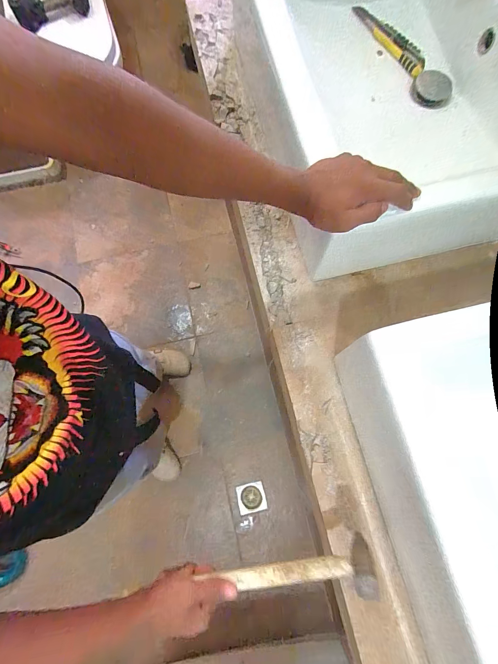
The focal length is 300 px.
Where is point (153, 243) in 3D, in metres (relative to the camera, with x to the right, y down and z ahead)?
(-0.459, -0.424, 1.451)

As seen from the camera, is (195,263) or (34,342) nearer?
(34,342)

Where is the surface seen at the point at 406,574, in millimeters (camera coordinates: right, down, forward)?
(208, 321, 399)

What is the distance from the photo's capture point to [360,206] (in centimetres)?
32.4

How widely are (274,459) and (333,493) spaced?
82.9 centimetres

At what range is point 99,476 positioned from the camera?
439 mm

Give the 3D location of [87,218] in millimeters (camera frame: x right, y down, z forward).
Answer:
(-784, -552, 1470)

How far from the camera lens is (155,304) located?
4.457 ft

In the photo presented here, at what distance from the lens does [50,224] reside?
1.443 meters

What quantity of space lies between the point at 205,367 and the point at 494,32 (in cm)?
119.5

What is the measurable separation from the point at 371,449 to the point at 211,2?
99.3cm

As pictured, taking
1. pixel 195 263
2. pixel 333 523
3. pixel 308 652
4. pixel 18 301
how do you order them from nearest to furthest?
pixel 18 301
pixel 333 523
pixel 308 652
pixel 195 263

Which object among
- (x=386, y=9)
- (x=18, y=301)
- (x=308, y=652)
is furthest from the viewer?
(x=308, y=652)

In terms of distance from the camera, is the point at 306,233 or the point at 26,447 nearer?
the point at 26,447

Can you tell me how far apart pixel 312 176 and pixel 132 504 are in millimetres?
1235

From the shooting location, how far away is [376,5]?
2.020 ft

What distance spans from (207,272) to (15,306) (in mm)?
1146

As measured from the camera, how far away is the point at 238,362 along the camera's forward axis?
4.322ft

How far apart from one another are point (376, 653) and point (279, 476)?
2.692ft

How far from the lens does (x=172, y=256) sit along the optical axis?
1.434 m

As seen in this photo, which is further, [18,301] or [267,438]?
[267,438]

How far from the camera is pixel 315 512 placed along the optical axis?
3.735 feet

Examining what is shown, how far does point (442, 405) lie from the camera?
0.479 m
